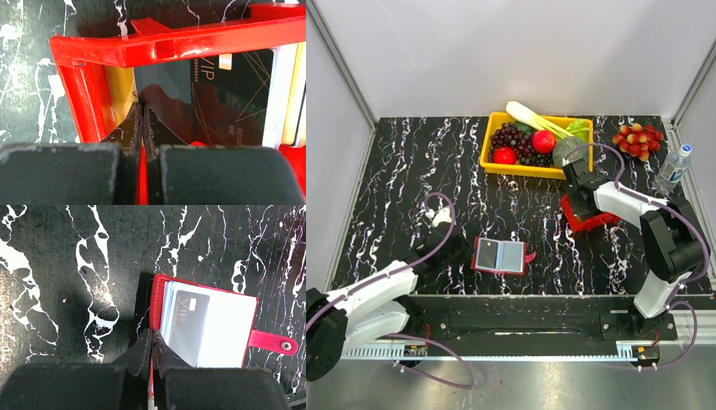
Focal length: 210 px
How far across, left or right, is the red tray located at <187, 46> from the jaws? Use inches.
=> Right by 0.7 inches
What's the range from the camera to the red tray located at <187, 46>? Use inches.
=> 3.3 inches
